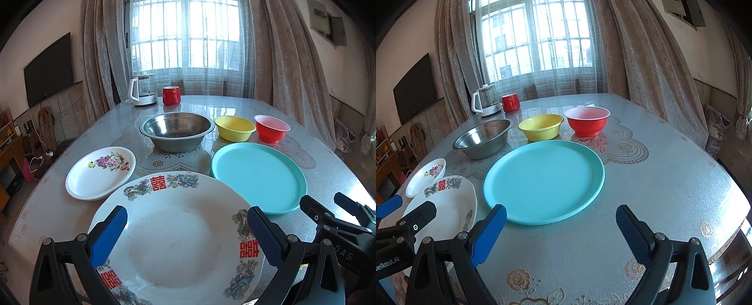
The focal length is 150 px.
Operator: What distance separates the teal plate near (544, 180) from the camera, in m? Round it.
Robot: 0.23m.
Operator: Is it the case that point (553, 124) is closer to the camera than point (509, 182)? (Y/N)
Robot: N.
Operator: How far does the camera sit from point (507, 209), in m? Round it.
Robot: 0.19m.
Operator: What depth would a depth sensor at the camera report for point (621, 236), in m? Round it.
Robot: 0.14m.
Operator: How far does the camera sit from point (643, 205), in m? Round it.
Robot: 0.17m.
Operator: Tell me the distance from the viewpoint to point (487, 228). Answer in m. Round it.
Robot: 0.08m.
